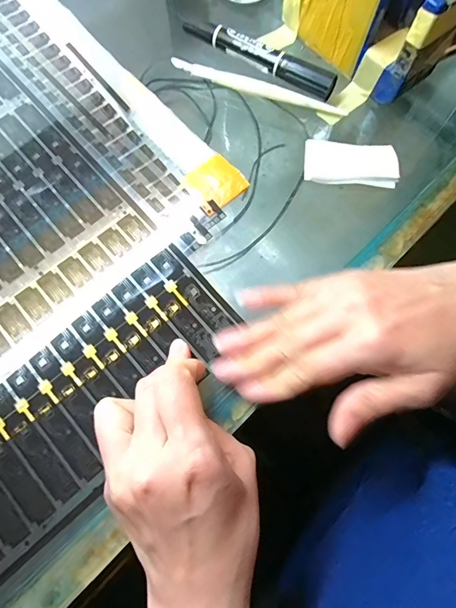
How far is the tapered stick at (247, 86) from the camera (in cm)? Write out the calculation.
Opposite edges: (173, 65), (342, 110)
Real span parallel to the image plane: about 14.4 cm
Span in the image = sqrt((342 - 173)^2 + (110 - 65)^2) = 175 px
Focal length: about 370 px
Distance = focal length * real span / span in the image = 370 * 14.4 / 175 = 30.4 cm
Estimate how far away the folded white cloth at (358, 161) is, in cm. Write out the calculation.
Opposite edges: (304, 160), (399, 167)
Real span parallel to the image plane: about 7.3 cm
Span in the image = sqrt((399 - 304)^2 + (167 - 160)^2) = 95 px
Distance = focal length * real span / span in the image = 370 * 7.3 / 95 = 28.4 cm
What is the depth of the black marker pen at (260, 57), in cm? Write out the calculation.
Opposite edges: (183, 22), (331, 94)
Real span parallel to the image plane: about 13.7 cm
Span in the image = sqrt((331 - 183)^2 + (94 - 22)^2) = 165 px
Distance = focal length * real span / span in the image = 370 * 13.7 / 165 = 30.7 cm
